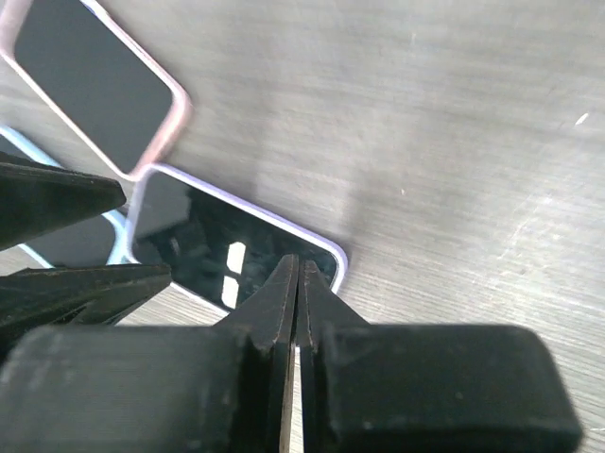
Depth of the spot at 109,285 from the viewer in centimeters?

14.1 cm

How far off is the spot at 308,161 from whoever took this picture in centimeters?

22.1 cm

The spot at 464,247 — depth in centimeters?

20.2 cm

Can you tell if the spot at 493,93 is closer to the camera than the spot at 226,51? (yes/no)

yes

